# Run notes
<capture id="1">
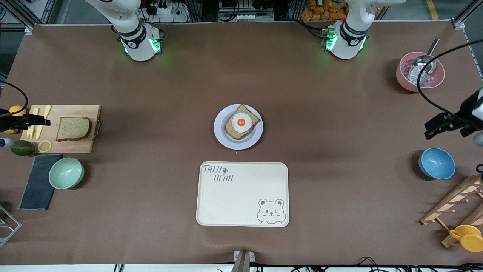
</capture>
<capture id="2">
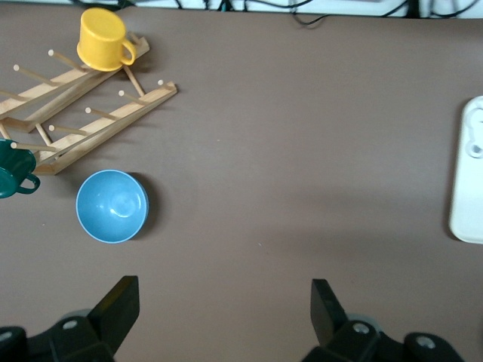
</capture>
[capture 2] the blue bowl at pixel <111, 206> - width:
13.3cm.
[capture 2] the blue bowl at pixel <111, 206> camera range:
56.4cm.
